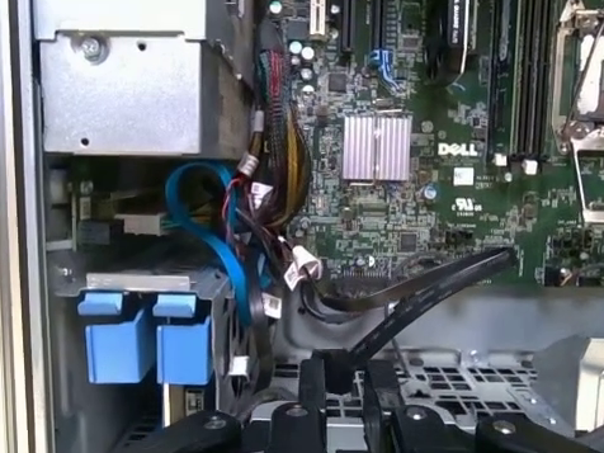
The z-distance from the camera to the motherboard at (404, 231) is 34.1 cm.
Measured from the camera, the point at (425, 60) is 30.4 cm away.
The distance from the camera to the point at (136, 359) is 21.4 cm.
